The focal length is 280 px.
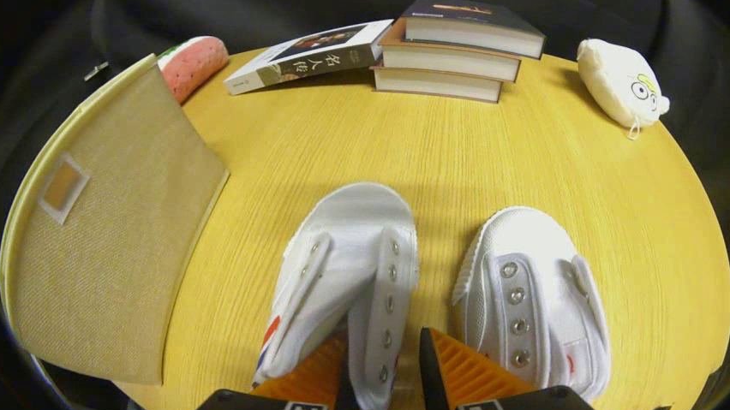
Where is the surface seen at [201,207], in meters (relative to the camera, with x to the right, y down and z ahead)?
(-0.162, 0.000, 0.245)

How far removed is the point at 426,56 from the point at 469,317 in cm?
31.6

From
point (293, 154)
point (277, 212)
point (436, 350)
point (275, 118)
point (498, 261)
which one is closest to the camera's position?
point (436, 350)

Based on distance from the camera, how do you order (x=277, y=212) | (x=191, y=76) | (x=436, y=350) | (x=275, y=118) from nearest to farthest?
(x=436, y=350) → (x=277, y=212) → (x=275, y=118) → (x=191, y=76)

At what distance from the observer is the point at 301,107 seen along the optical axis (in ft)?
1.16

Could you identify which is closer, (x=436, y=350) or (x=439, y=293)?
(x=436, y=350)

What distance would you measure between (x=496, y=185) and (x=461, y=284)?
0.396ft

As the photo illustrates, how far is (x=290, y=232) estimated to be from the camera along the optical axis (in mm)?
233

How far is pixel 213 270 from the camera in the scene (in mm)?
221

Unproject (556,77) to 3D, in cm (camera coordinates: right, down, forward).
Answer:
(32.9, -27.1, 36.4)

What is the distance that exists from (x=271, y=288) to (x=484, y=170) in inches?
8.69

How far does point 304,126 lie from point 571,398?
1.173 feet

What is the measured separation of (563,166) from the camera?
235 millimetres

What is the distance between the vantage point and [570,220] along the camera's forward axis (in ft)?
0.65

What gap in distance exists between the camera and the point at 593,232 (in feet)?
0.61

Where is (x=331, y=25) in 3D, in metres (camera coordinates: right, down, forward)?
(-0.102, -0.534, 0.581)

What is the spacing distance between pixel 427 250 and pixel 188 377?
0.804 ft

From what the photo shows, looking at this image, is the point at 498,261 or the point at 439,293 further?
the point at 439,293

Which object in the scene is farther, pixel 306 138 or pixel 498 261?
pixel 306 138

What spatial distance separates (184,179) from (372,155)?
0.18 metres

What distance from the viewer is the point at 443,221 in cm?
21.8

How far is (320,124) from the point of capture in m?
0.32

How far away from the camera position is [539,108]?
30.2cm
